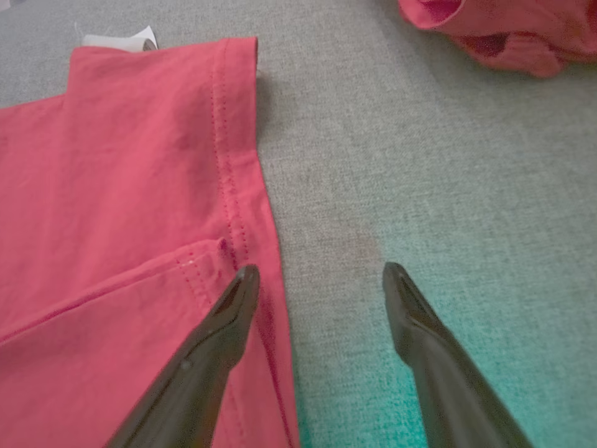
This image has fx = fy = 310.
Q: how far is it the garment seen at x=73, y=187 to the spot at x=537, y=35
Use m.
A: 0.194 m.
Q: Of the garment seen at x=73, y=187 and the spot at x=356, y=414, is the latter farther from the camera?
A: No.
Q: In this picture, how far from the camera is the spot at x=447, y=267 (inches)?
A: 4.0 in.
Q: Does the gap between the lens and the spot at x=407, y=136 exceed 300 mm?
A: No.
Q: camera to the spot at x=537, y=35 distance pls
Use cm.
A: 11.3 cm.
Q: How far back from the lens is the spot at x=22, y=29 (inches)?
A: 8.9 in.
